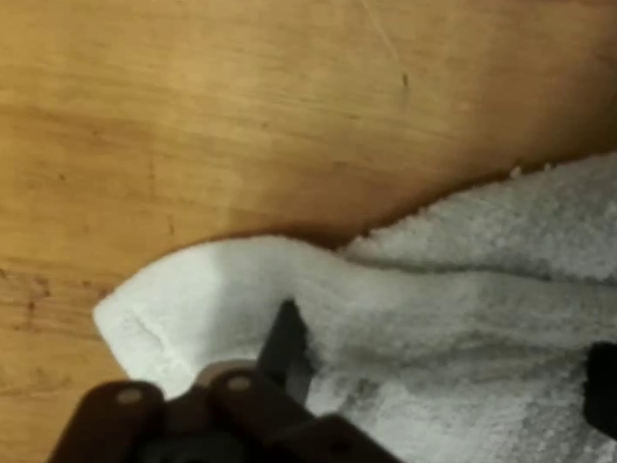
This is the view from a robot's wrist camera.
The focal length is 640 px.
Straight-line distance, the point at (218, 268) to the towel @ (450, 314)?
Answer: Approximately 5.6 cm.
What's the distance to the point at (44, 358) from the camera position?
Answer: Approximately 18.3 cm.
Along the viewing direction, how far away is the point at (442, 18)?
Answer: Approximately 12.5 cm.
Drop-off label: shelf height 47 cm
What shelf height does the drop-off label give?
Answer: The label gives a shelf height of 47 cm.
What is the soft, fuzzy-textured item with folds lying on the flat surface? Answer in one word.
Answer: Towel
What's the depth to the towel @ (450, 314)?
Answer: Approximately 13.6 cm.
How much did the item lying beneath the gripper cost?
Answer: The photo can't tell us what it cost.
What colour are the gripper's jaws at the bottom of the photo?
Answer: The gripper's jaws are mostly black.
